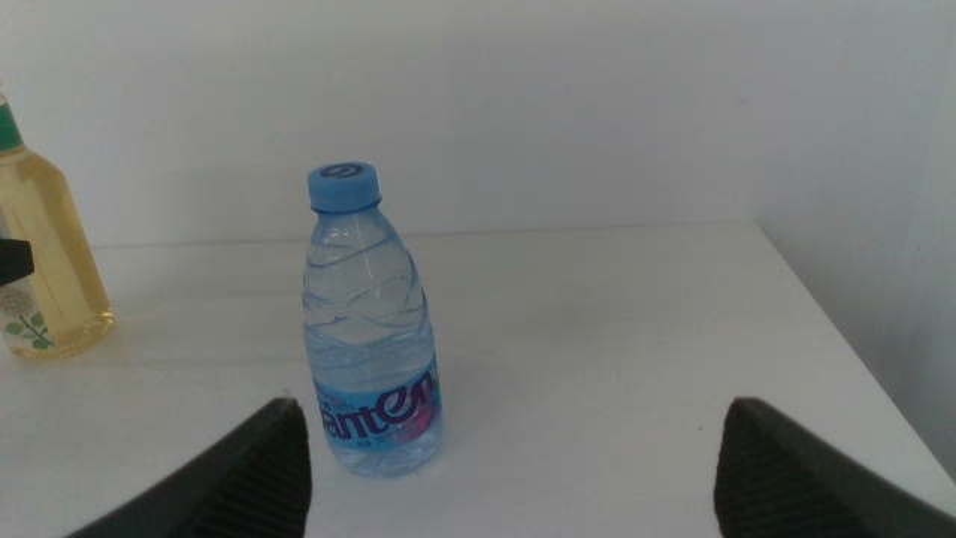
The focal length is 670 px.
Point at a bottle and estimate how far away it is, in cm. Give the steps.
Position in the image: (369, 341)
Opposite edges: (337, 165), (393, 475)
Size in pixels = √((393 - 337)² + (475 - 165)²) = 315 px
Actual size ≈ 16.6 cm
Depth = focal length × actual size / size in pixels = 670 × 16.6 / 315 = 35.3 cm
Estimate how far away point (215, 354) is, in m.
0.488
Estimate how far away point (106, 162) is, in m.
0.642
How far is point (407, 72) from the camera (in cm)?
58.6
